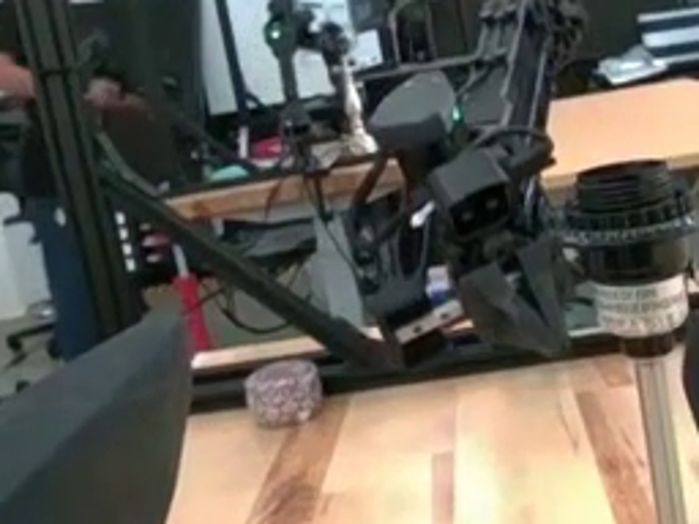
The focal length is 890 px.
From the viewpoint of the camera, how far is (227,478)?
0.65m

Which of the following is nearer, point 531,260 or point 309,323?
point 531,260

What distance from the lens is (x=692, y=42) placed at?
3.38 m

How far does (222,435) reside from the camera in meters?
0.73

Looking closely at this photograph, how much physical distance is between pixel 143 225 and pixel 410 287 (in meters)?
0.31

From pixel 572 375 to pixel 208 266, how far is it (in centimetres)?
31.4

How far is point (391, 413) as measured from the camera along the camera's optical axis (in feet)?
2.31

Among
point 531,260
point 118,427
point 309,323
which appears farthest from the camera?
point 309,323

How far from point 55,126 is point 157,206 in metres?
0.11

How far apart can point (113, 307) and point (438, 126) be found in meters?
0.34

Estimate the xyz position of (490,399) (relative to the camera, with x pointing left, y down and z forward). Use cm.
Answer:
(-10.8, 10.5, 68.8)

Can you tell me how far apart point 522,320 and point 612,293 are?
263mm

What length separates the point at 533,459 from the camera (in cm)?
58.1

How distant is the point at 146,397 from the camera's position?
90 millimetres

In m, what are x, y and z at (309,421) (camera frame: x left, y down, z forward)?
(0.031, 0.126, 0.724)

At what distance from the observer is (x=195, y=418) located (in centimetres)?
77.6

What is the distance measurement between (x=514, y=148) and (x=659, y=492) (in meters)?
0.30

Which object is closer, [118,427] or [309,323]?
[118,427]

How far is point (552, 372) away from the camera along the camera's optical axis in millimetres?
716

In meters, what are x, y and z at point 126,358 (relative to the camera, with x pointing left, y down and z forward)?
(0.022, 0.010, 0.091)

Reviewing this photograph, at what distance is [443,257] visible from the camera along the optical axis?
2.025 feet

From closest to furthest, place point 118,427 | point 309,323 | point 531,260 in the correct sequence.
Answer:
1. point 118,427
2. point 531,260
3. point 309,323

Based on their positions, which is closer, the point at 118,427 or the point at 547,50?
the point at 118,427
